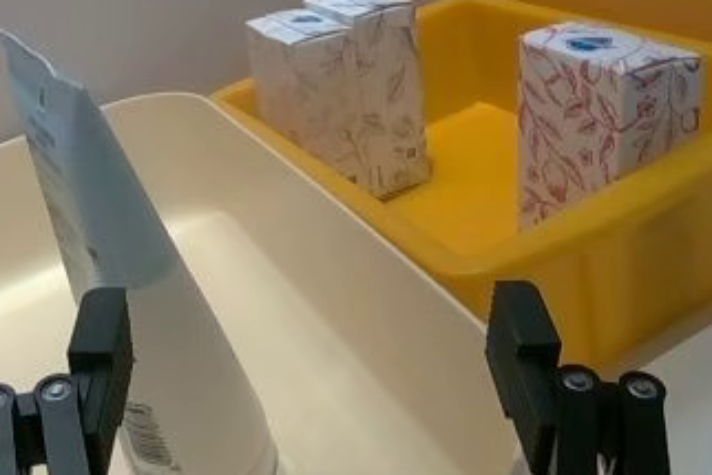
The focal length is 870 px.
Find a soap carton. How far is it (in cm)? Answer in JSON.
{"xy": [609, 98], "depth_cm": 29.6}
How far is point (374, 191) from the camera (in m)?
0.45
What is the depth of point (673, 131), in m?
0.30
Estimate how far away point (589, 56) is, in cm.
30.4
